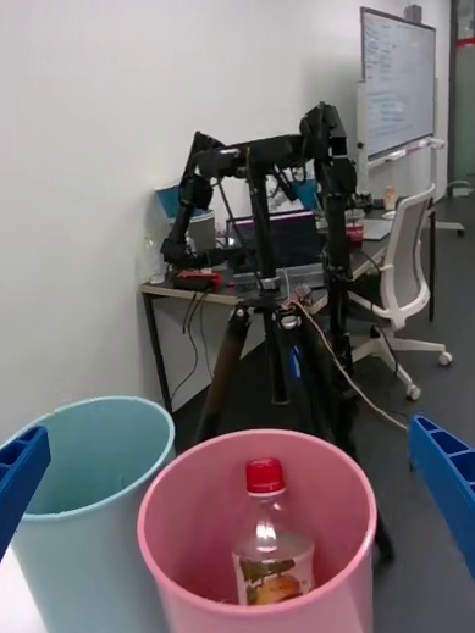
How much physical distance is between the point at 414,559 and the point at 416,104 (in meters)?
3.53

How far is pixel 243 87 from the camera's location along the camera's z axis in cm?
243.7

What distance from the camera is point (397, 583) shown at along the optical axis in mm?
1386

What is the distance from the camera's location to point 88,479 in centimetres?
52.1

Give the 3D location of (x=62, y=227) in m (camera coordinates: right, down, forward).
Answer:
(-0.620, -0.317, 1.675)

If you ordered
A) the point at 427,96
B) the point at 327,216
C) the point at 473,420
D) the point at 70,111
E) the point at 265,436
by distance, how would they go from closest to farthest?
1. the point at 265,436
2. the point at 327,216
3. the point at 70,111
4. the point at 473,420
5. the point at 427,96

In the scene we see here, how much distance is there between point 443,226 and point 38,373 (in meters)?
4.28

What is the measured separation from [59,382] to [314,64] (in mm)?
2533

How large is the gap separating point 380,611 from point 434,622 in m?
0.13

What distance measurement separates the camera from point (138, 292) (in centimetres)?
200.7

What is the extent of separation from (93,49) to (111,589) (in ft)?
5.94

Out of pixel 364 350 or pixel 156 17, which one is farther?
pixel 364 350

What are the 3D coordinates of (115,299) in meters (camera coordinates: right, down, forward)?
(-0.489, -0.070, 1.912)

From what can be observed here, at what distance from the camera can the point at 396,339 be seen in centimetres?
255.0

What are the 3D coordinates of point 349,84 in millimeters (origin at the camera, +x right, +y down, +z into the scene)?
(831, -1720, 3490)

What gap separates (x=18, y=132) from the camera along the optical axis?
150.3cm

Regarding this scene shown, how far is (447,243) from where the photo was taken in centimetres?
437.3

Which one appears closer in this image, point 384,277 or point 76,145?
point 76,145

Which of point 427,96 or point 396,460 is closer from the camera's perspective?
point 396,460

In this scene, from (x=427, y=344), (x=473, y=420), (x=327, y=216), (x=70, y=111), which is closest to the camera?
(x=327, y=216)

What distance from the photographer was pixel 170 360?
2209 millimetres

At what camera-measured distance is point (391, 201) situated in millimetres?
2718

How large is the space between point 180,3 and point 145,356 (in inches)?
60.72
